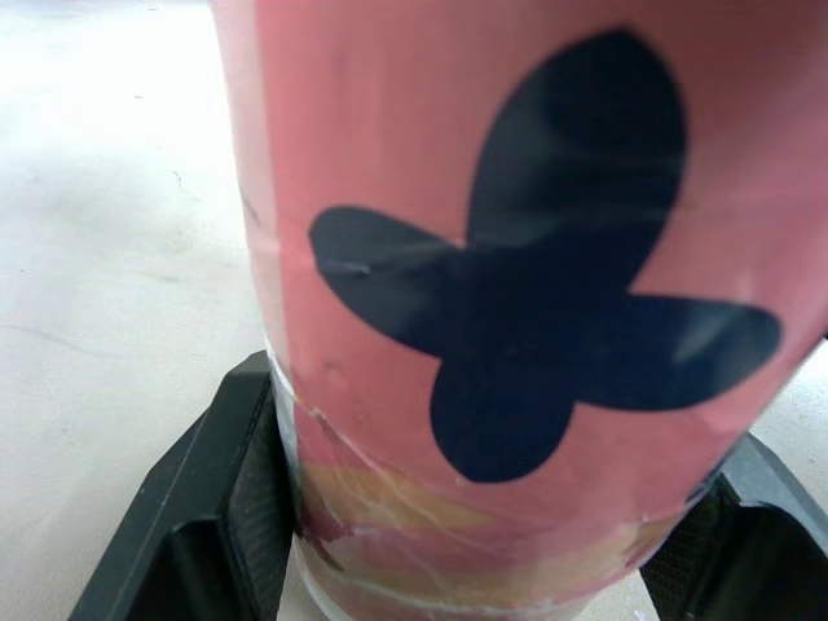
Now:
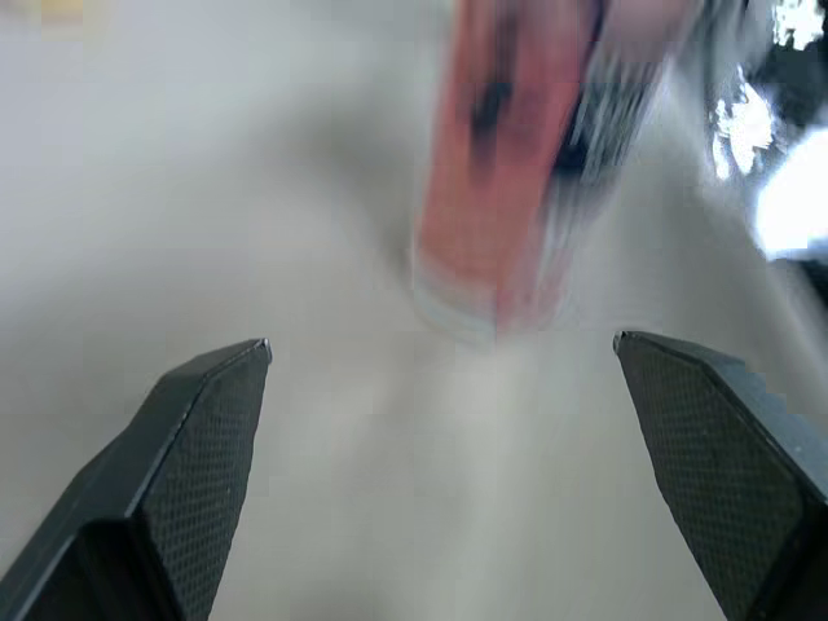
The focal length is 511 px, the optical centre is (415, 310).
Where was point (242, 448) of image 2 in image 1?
on the gripper
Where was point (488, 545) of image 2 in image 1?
out of view
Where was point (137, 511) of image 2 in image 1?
on the gripper
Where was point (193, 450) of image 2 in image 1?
on the gripper
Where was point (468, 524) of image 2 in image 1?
out of view
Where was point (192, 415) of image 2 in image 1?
on the gripper
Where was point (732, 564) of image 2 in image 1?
on the gripper
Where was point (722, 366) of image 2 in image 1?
on the gripper
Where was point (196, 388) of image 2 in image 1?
on the gripper
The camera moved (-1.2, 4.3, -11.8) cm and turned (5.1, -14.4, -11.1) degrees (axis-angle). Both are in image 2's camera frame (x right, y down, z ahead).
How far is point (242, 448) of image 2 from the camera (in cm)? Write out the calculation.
Same point in image 1: it moves with the camera, so can't triangulate
Depth ≈ 8.7 cm
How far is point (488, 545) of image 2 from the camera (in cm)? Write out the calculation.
Same point in image 1: out of view, so can't triangulate
Depth ≈ 14.0 cm
